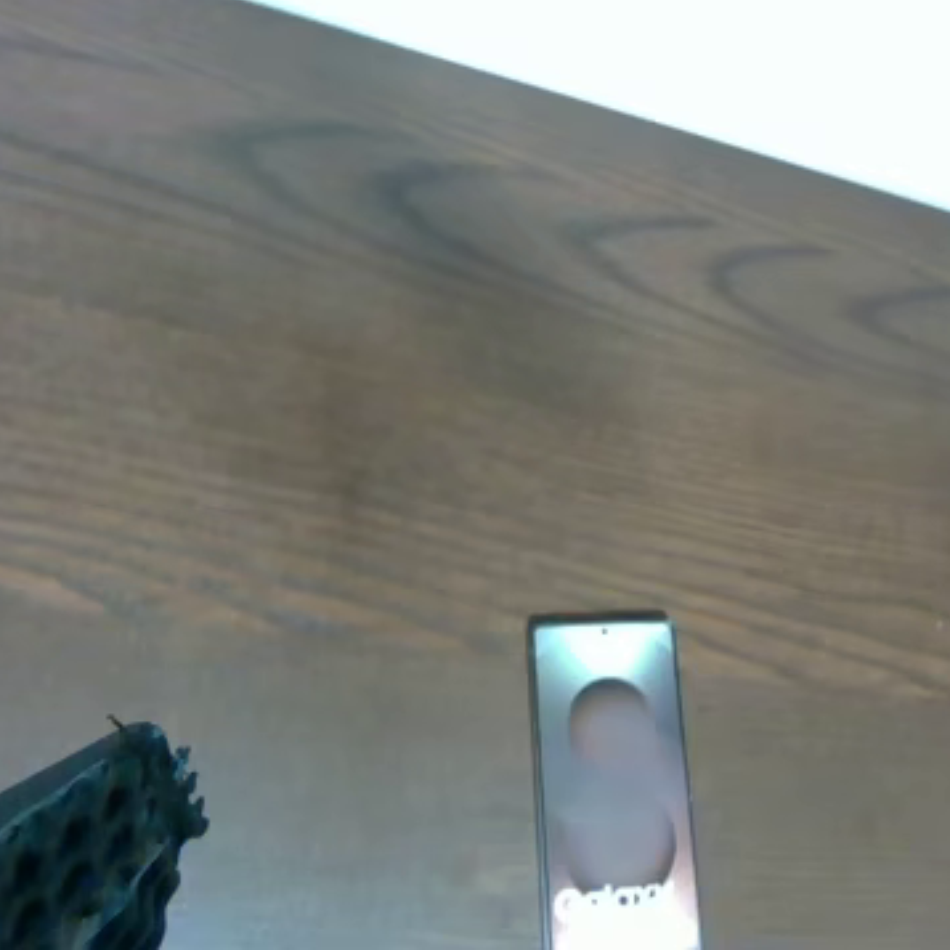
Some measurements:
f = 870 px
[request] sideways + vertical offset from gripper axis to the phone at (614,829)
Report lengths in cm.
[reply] right 1.8 cm, down 26.6 cm
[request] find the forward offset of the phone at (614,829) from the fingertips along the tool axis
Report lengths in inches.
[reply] 9.0 in
